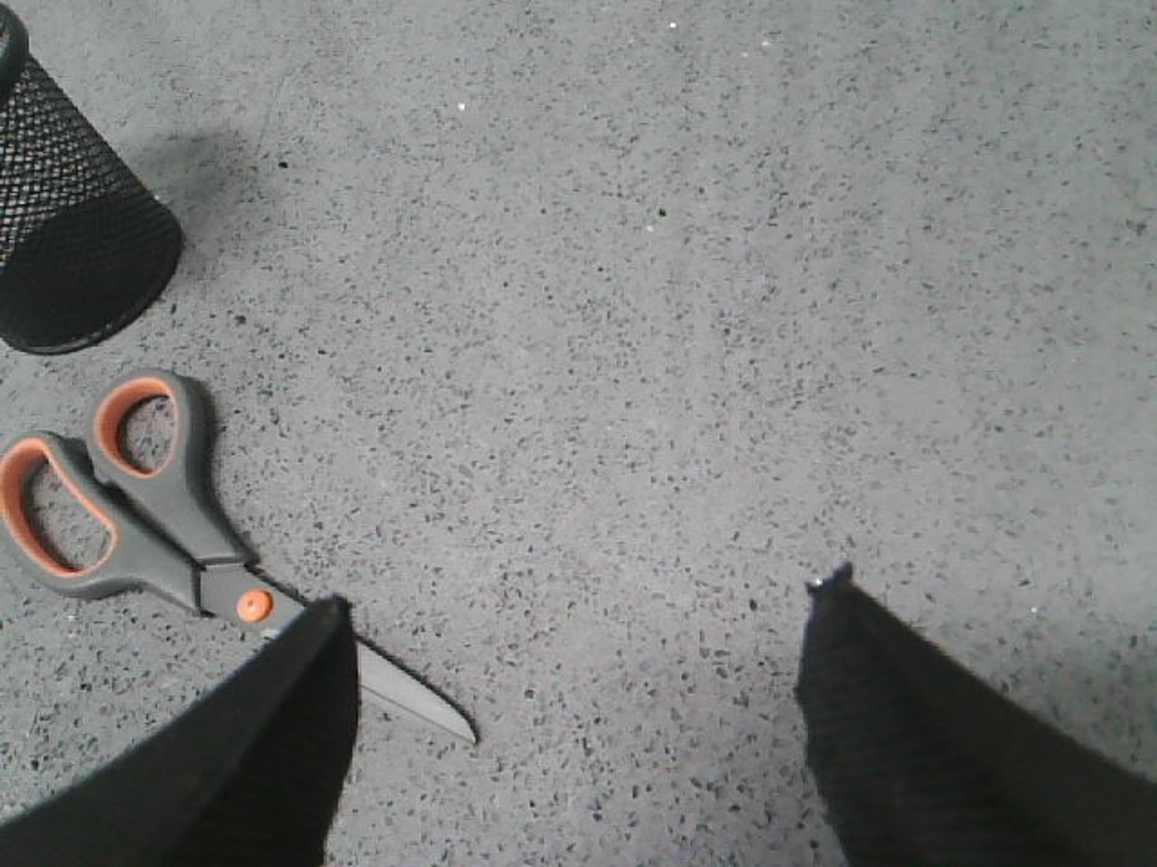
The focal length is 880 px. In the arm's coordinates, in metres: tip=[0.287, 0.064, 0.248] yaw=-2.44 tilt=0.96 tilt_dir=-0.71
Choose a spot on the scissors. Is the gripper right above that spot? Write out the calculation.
Scissors: pixel (174, 546)
Where the gripper would land: (709, 815)
Gap right in the image ≈ -0.161 m
Gap up in the image ≈ 0.088 m
Image right, in the arm's axes = (cos(yaw), sin(yaw)) = (cos(-2.44), sin(-2.44)) = (-0.764, -0.645)
Image up, in the arm's axes = (-sin(yaw), cos(yaw)) = (0.645, -0.764)
Move = gap right × image right + gap up × image up = -0.161 × (-0.764, -0.645) + 0.088 × (0.645, -0.764) = (0.180, 0.037) m
New position = tip + move = (0.287, 0.064) + (0.180, 0.037) = (0.467, 0.101) m
Length of the move = √(0.180² + 0.037²) = 0.184 m
Lined up (within 0.02 m)? 0.184 ≥ 0.02, so no
